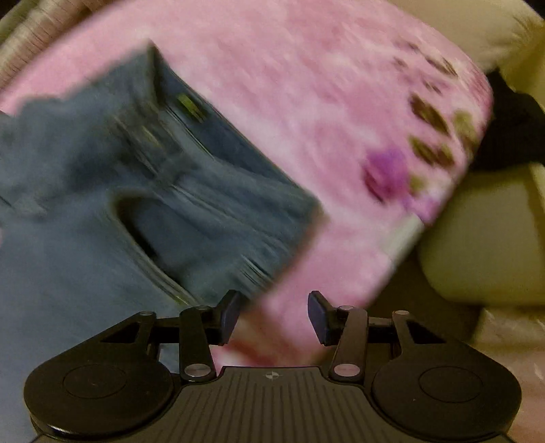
Which is the more faraway one, the surface at column 341, row 248 or the surface at column 408, row 56? Tell me briefly.
=> The surface at column 408, row 56, by depth.
For this image, determine the depth of the surface at column 305, row 142. Answer in mm. Tell me briefly.
=> 239mm.
How far from the camera would you say the surface at column 272, row 312 is, in mm? Answer in a sentence.
=> It's about 191mm away.
Please give distance of the surface at column 251, row 357 from the surface at column 272, row 312. Answer in mm. Answer in a sentence.
=> I get 40mm.
What distance separates the surface at column 359, row 263 from the camera, in mm? Answer in a sentence.
=> It's roughly 204mm from the lens.
How far is the surface at column 251, row 357 from me, looking through this camera, in mm? Answer in a sentence.
=> It's 182mm away.
